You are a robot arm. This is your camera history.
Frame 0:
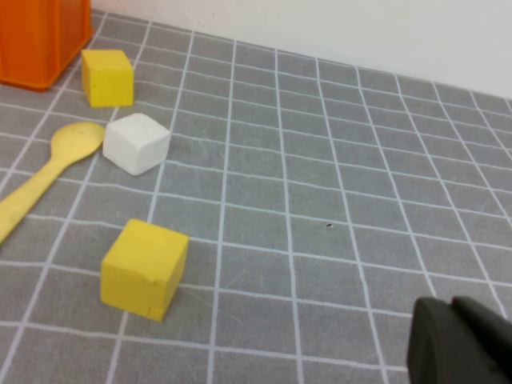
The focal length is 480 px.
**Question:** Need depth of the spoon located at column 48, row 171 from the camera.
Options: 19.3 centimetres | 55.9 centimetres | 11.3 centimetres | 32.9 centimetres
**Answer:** 32.9 centimetres

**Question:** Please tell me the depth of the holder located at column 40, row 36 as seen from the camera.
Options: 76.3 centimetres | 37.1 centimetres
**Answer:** 37.1 centimetres

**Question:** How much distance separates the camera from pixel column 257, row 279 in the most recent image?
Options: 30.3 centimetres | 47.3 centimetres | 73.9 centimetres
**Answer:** 30.3 centimetres

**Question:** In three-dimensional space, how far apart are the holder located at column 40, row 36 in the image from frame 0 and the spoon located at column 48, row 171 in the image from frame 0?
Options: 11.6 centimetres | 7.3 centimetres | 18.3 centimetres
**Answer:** 11.6 centimetres

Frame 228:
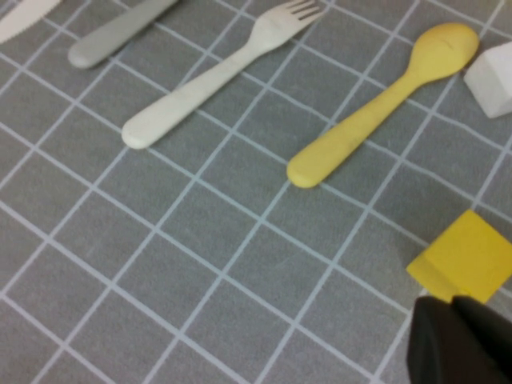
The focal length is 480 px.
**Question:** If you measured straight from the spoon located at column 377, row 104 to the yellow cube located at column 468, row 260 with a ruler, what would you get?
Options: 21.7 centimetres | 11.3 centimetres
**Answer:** 11.3 centimetres

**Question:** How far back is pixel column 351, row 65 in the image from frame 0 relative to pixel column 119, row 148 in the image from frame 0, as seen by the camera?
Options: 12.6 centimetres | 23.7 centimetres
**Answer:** 23.7 centimetres

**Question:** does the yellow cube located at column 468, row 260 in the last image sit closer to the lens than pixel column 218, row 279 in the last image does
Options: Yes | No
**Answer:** Yes

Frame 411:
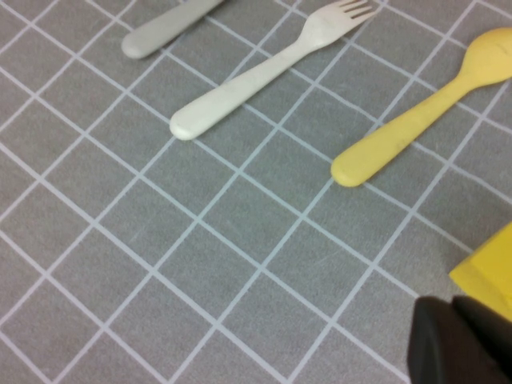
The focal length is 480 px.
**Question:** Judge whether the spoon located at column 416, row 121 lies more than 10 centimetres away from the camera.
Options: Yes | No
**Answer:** Yes

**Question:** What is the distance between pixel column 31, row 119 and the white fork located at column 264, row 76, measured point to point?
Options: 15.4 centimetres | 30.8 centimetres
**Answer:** 15.4 centimetres

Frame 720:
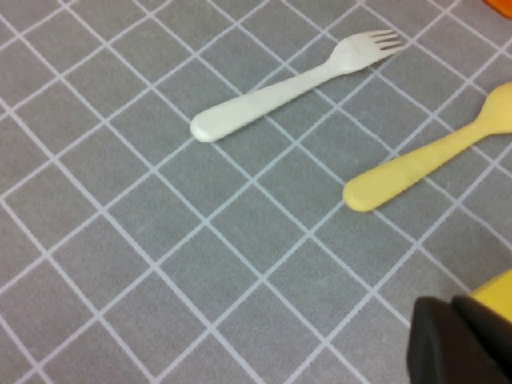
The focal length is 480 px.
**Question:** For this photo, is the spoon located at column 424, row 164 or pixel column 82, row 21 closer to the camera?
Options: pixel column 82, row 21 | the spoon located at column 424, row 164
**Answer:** the spoon located at column 424, row 164

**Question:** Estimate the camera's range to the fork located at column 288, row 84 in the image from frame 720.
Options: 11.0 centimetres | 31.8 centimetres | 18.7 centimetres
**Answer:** 31.8 centimetres

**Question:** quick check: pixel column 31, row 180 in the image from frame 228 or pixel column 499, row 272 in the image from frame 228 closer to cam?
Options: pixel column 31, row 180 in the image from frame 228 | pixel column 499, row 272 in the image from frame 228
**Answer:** pixel column 499, row 272 in the image from frame 228

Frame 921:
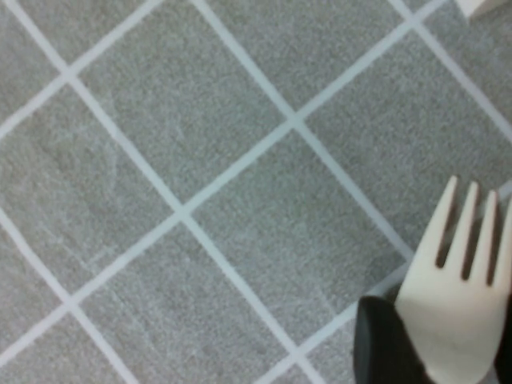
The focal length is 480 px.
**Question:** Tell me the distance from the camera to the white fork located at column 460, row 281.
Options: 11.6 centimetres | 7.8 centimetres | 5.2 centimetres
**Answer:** 11.6 centimetres

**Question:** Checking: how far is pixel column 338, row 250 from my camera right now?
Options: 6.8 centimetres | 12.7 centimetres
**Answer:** 12.7 centimetres

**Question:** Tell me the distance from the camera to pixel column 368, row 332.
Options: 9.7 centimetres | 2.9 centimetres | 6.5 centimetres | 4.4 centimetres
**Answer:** 9.7 centimetres

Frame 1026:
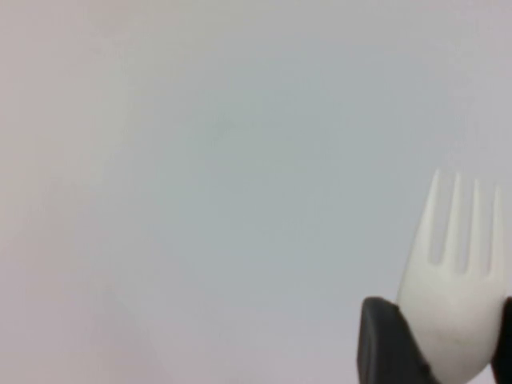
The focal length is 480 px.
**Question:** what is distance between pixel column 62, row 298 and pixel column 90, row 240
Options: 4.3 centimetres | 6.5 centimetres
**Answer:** 6.5 centimetres

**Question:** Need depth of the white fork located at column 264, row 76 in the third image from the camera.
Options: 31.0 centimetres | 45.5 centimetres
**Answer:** 31.0 centimetres

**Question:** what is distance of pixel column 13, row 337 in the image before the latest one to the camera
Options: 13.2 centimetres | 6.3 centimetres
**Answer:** 13.2 centimetres

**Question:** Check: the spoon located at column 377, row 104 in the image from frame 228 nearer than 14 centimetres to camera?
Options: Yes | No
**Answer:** No

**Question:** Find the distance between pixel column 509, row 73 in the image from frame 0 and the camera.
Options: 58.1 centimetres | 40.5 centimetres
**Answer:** 58.1 centimetres

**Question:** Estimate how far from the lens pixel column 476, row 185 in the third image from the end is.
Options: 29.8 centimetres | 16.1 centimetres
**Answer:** 29.8 centimetres

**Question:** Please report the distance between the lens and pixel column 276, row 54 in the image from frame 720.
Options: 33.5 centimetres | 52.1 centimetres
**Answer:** 33.5 centimetres

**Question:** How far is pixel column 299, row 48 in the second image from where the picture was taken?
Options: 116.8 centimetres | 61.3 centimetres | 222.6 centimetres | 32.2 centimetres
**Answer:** 32.2 centimetres

